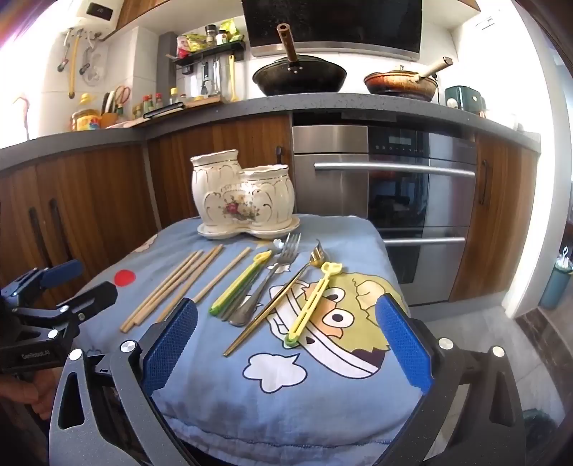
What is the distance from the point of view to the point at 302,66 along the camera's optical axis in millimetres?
549

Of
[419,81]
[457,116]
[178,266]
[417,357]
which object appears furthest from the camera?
[419,81]

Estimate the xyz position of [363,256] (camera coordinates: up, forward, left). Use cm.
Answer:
(-2.7, 29.0, -10.5)

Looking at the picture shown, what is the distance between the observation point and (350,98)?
1.476 feet

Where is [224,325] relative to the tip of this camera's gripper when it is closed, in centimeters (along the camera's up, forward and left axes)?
(-4.6, 5.8, 5.9)

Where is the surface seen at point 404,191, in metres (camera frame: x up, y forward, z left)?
(0.129, 0.553, -0.332)

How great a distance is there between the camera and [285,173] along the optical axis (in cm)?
33.7

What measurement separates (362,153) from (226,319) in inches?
20.36

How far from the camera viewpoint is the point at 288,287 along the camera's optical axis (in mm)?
239

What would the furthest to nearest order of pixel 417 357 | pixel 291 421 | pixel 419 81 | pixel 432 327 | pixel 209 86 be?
pixel 209 86 → pixel 432 327 → pixel 419 81 → pixel 291 421 → pixel 417 357

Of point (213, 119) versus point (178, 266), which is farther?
point (213, 119)

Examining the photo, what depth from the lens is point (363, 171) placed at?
545 millimetres

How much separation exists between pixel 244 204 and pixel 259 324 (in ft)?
0.656

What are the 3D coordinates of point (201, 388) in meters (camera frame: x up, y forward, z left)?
(-0.109, 0.123, 0.062)

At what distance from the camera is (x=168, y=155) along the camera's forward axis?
0.577 meters

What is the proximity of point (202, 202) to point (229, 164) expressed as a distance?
0.075 metres

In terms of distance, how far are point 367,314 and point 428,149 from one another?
550mm

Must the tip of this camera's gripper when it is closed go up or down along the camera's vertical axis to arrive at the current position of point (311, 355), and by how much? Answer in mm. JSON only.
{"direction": "down", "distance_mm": 55}

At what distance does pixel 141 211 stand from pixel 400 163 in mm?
760

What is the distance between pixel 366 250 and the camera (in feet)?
1.003

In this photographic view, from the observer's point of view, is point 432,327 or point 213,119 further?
point 432,327

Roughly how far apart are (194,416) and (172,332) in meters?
0.081

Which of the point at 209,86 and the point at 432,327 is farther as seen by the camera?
the point at 209,86

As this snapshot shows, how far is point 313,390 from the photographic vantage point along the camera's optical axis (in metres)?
0.122

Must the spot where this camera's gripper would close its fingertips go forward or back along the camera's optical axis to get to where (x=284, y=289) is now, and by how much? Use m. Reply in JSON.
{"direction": "forward", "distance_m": 0.105}

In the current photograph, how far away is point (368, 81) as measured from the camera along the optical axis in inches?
27.16

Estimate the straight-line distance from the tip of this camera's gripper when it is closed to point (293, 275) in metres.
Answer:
0.134
